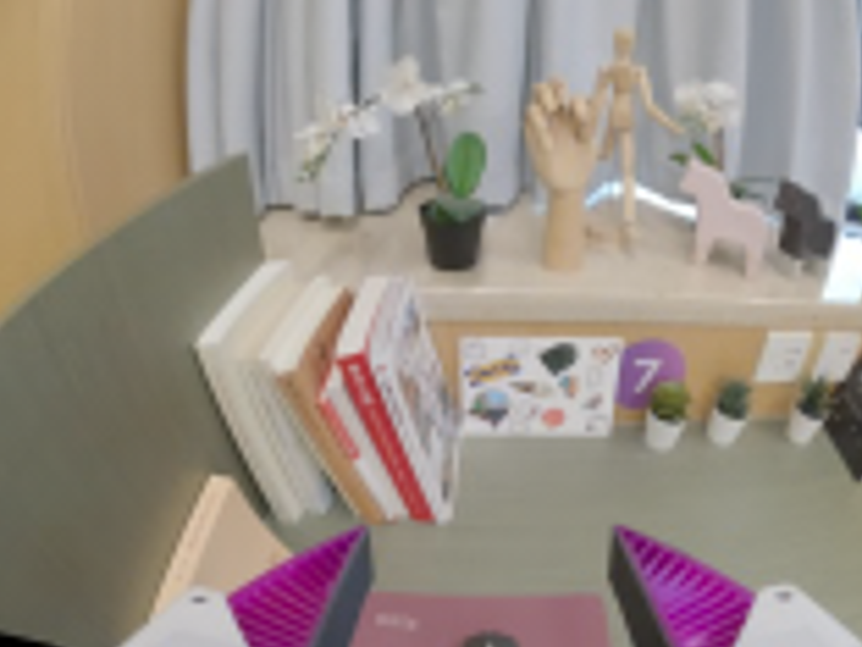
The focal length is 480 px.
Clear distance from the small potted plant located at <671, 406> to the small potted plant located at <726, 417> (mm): 47 mm
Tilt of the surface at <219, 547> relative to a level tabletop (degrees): 80 deg
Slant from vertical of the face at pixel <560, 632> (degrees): 89 deg
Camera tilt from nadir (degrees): 59 deg
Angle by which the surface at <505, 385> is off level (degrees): 81 deg
